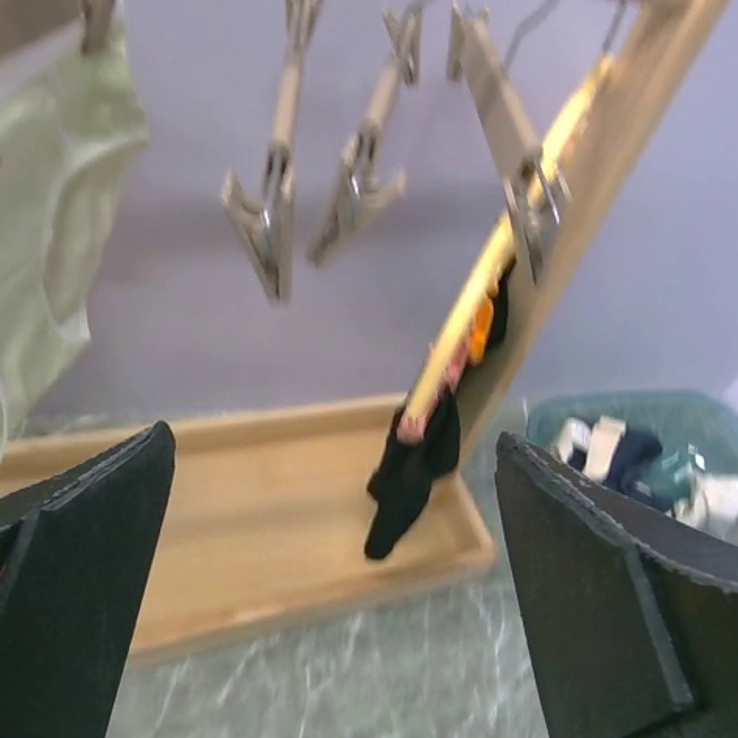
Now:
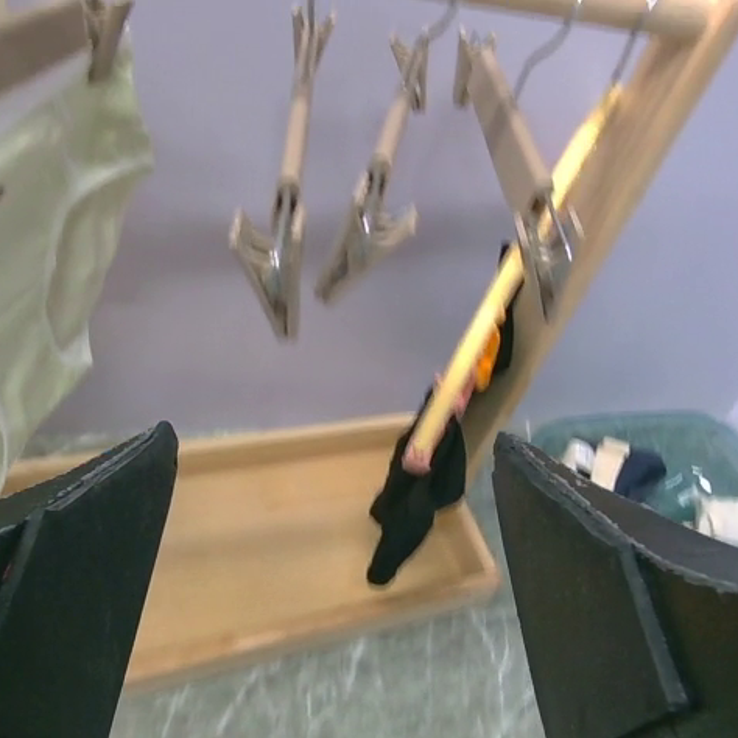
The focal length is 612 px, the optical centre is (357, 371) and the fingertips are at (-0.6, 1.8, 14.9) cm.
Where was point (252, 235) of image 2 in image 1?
[243, 198]
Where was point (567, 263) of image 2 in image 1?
[555, 227]
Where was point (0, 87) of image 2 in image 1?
out of view
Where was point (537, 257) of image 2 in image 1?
[526, 222]
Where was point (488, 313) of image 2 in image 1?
[479, 280]
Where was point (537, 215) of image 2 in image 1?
[527, 182]
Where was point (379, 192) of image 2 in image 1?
[369, 157]
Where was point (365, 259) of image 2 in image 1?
[355, 221]
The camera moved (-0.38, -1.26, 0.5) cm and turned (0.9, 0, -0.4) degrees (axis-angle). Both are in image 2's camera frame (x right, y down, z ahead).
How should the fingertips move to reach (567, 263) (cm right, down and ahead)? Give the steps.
In image 1: (555, 227)
Lens distortion: small
Corrected for the turn = (555, 227) rotated by (-0.9, 0, 0.4) degrees = (555, 238)
Parallax in y = 238 - 263 = -25 px
Pixels from centre = 238 - 371 = -133 px
Depth = (focal length * move down - pixels from centre * move ahead) / parallax = (612 * (-1.26) - (-133) * 0.5) / (-25) = (-771.12 - (-66.5)) / (-25) = -704.62 / (-25) = 28.2 cm
Right of the camera = (x - centre x) * depth / focal length = (567 - 357) * 28.2 / 612 = 9.7 cm
Down from the camera = (y - centre y) * depth / focal length = (263 - 371) * 28.2 / 612 = -5.0 cm
Offset = (right, down, depth) - fingertips = (9.7, -5.0, 28.2) - (-0.6, 1.8, 14.9) = (10.3, -6.8, 13.3) cm
Between the fingers? no
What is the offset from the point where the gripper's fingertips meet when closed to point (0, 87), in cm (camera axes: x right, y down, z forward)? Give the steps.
In image 1: out of view, so can't triangulate
Depth by eye ~ 28.7 cm
Right of the camera ~ -17.0 cm
Down from the camera ~ -13.5 cm
Offset = (right, down, depth) - fingertips = (-17.0, -13.5, 28.7) - (-0.6, 1.8, 14.9) = (-16.4, -15.3, 13.8) cm
Between the fingers? no
